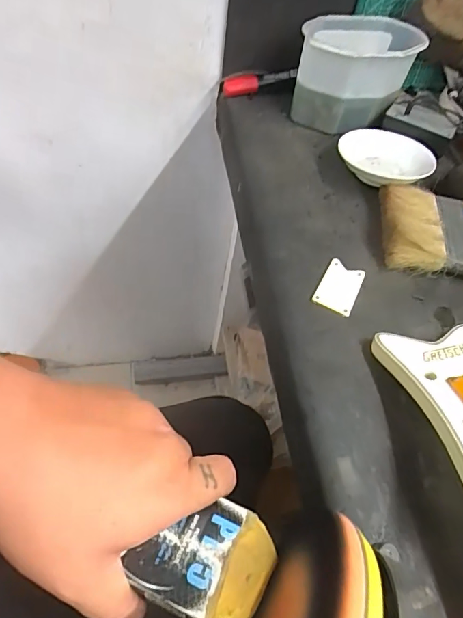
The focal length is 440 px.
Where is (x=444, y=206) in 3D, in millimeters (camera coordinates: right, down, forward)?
(221, -106, 459)

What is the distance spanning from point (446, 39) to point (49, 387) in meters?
0.582

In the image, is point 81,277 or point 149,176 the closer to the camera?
point 149,176

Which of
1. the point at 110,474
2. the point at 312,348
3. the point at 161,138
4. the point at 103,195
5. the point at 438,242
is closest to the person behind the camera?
the point at 110,474

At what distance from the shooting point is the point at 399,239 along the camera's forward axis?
41.6 cm

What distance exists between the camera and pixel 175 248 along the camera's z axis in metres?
0.833

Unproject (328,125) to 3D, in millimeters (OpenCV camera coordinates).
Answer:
(116, -218, 527)

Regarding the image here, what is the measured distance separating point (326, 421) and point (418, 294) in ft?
0.523

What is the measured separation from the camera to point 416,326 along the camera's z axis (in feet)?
1.294

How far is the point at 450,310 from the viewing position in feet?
1.358

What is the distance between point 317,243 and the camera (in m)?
0.433

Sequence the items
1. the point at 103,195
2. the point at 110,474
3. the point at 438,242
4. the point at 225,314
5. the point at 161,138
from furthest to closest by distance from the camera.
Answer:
1. the point at 225,314
2. the point at 103,195
3. the point at 161,138
4. the point at 438,242
5. the point at 110,474

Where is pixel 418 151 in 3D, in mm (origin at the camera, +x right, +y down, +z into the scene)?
(206, -173, 488)

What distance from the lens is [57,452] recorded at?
0.711 feet

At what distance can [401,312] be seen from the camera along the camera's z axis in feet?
1.313

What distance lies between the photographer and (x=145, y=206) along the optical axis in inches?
29.03

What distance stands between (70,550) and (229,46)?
0.565m

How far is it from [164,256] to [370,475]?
0.610m

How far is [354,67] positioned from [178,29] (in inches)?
7.91

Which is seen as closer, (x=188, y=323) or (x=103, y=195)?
(x=103, y=195)

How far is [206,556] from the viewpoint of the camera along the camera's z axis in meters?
0.242

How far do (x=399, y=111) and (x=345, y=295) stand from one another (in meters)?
0.258

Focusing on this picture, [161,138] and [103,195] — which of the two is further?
[103,195]
